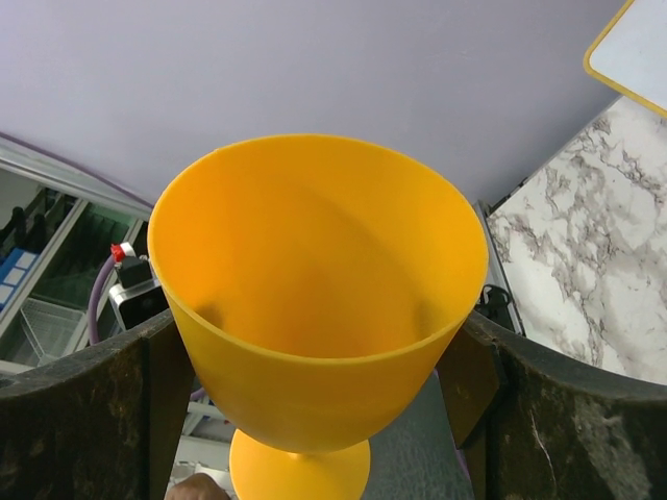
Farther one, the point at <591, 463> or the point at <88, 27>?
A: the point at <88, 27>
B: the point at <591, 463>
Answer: A
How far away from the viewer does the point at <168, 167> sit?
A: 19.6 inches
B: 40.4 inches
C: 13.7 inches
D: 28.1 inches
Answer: D
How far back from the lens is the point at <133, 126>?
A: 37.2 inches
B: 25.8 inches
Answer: B
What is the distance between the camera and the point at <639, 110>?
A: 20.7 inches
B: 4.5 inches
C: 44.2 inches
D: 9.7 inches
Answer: A
